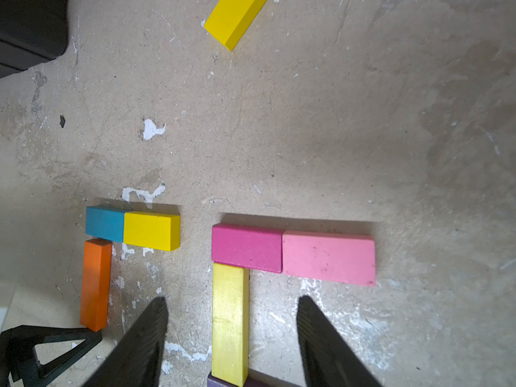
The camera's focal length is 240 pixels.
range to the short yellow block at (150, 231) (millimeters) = 230
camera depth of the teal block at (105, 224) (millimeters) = 257
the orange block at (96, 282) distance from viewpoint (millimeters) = 261
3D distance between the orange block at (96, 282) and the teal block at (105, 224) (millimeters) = 62
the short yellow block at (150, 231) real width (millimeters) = 32
